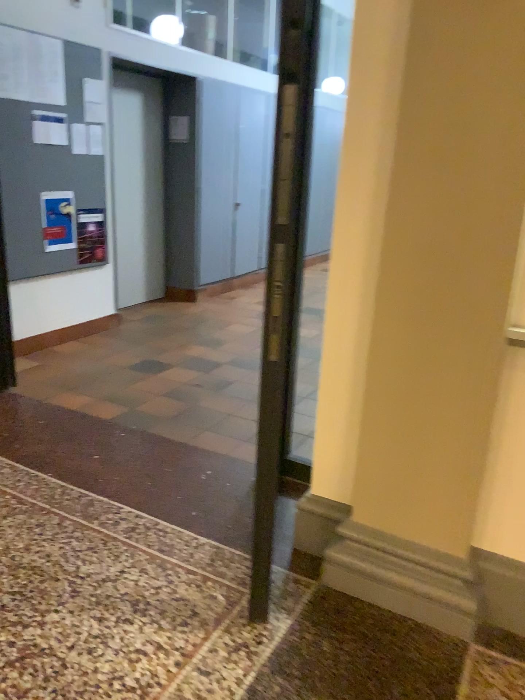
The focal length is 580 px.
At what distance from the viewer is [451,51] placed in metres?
1.54

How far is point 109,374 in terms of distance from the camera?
153 inches

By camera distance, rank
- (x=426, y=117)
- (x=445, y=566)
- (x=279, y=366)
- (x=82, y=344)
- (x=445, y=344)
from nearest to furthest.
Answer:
(x=426, y=117) → (x=445, y=344) → (x=445, y=566) → (x=279, y=366) → (x=82, y=344)

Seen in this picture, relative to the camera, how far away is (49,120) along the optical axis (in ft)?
13.4

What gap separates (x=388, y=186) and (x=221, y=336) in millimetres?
3199

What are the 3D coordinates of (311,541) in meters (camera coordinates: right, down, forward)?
(0.18, 0.72, 2.10)

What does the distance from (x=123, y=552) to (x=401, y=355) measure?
48.9 inches

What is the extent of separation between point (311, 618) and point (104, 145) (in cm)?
388

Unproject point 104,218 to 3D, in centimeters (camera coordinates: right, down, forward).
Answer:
(-129, -101, 475)

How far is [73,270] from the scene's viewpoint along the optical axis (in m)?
4.59

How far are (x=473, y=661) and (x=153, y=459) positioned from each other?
1627 millimetres

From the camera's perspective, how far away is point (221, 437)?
121 inches

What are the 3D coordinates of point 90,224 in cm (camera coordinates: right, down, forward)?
(-137, -94, 464)

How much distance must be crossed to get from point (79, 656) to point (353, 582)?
0.90 meters

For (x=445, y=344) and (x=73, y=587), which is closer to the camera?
(x=445, y=344)

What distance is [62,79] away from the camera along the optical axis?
4117 millimetres

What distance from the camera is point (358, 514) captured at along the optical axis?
6.64 ft

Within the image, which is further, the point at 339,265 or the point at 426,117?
the point at 339,265

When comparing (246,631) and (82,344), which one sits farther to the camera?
(82,344)

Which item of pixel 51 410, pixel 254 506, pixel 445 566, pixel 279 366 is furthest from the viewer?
pixel 51 410

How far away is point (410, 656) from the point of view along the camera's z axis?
1.75 m

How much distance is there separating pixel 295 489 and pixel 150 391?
1379 mm

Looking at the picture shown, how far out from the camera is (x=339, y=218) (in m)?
1.89
